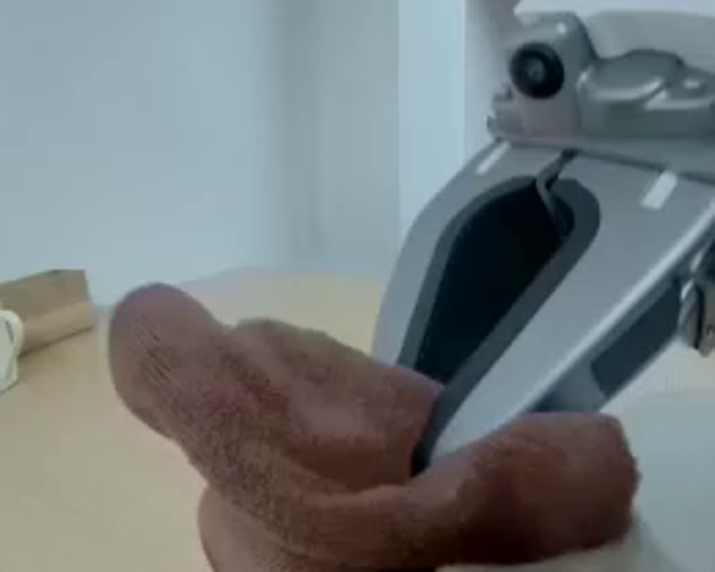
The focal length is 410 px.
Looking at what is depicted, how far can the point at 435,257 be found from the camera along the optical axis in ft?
0.443

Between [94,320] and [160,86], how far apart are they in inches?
17.90

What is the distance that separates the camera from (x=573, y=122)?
12.4 centimetres

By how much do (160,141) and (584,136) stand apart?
81.2cm

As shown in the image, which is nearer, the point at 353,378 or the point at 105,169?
the point at 353,378

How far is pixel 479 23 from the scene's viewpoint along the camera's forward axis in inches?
84.89

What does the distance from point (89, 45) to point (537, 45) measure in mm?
780

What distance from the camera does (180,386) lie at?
0.098 metres

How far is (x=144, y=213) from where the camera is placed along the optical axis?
2.465 ft

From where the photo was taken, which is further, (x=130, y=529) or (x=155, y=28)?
(x=155, y=28)

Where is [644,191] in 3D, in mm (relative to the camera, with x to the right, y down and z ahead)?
(81, -30, 102)

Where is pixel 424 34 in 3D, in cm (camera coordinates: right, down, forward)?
(16.4, -70.0, 107.5)

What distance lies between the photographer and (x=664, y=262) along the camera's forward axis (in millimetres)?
90

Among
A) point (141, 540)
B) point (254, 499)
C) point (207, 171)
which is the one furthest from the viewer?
point (207, 171)

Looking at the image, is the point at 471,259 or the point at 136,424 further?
the point at 136,424

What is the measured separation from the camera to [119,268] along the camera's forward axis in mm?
717

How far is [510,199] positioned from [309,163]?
105.1 cm

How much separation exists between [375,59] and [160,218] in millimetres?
639

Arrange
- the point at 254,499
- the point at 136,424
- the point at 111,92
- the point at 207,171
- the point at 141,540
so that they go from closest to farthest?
the point at 254,499
the point at 141,540
the point at 136,424
the point at 111,92
the point at 207,171

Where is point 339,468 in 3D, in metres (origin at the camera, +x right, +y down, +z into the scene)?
(-0.005, 0.045, 0.096)

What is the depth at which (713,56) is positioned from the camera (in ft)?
0.300

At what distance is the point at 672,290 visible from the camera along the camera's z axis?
0.304 feet

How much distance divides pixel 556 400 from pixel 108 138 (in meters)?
0.809
